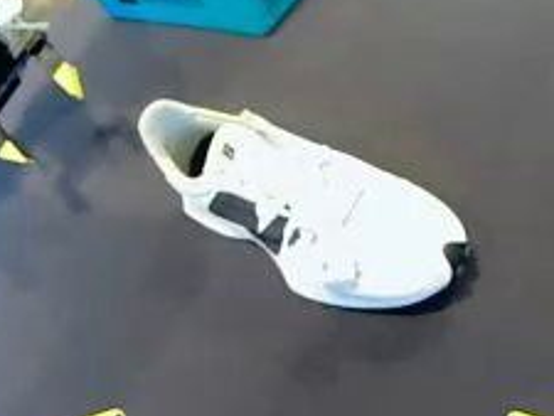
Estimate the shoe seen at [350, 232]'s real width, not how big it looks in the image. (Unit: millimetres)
97 mm

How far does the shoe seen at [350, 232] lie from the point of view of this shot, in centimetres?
37 cm

